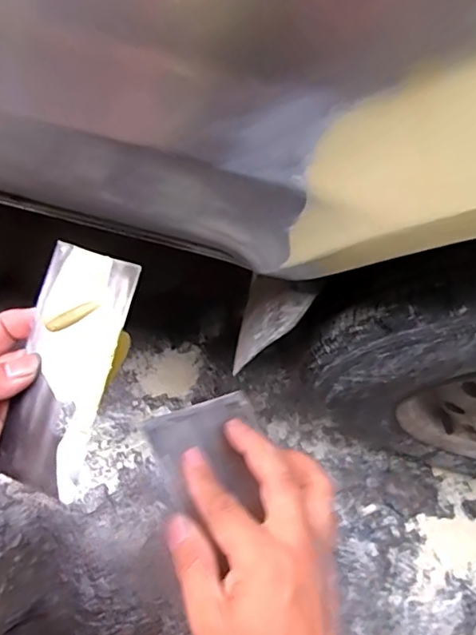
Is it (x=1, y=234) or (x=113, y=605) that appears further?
(x=1, y=234)

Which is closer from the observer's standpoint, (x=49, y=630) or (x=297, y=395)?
(x=49, y=630)

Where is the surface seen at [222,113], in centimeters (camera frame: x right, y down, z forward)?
(-0.9, -11.9, 31.6)

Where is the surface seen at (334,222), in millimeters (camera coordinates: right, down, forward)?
(62, -61, 351)

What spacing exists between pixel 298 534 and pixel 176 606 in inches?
20.94

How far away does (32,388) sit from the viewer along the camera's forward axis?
0.30 m

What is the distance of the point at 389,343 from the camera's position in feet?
1.51

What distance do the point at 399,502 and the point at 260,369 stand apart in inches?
11.41

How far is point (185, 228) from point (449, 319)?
0.24 m

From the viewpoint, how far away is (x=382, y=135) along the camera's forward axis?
0.30 meters

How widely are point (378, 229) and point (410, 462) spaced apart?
59.3cm

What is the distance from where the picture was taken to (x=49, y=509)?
2.536 ft

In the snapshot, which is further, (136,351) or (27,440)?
(136,351)

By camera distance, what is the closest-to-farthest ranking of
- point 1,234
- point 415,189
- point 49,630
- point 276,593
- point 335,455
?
point 276,593
point 415,189
point 49,630
point 335,455
point 1,234

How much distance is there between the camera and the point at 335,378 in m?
0.56

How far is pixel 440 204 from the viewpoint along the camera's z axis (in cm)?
30.1

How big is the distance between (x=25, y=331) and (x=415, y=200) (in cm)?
24.2

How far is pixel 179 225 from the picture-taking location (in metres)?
0.51

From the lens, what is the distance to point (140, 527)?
2.528 feet

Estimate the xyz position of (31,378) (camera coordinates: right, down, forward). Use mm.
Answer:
(-118, 35, 305)

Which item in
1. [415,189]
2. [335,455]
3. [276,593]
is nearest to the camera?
[276,593]

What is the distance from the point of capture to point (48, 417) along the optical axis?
29.3 cm

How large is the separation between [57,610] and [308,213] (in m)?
0.65
